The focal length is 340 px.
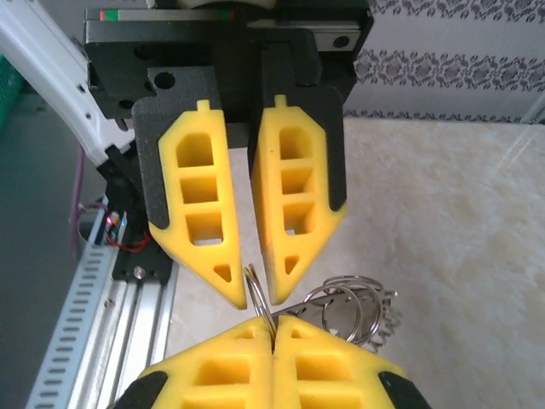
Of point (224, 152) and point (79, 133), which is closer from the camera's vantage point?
point (224, 152)

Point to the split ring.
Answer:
[260, 298]

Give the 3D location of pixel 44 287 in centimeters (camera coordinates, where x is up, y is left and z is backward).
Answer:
(-9.8, 28.3, -41.1)

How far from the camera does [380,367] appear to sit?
0.064m

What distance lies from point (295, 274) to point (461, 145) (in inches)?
25.29

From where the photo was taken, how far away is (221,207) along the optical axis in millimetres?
101

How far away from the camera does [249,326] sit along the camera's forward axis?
8.3 cm

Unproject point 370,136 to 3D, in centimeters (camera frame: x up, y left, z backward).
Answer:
(13.3, -18.4, -62.5)

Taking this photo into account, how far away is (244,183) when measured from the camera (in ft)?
1.744

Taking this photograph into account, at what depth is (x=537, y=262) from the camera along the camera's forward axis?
0.476m

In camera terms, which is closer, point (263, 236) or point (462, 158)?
point (263, 236)

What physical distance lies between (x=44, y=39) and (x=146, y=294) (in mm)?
292

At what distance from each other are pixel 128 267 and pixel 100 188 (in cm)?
15.9

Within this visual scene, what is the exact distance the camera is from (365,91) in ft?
2.265

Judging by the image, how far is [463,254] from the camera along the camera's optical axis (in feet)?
1.566

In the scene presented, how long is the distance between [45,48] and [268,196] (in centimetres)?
34.0

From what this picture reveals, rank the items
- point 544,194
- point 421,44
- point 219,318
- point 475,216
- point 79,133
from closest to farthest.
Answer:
point 79,133 → point 219,318 → point 475,216 → point 544,194 → point 421,44

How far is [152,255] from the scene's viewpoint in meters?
0.437
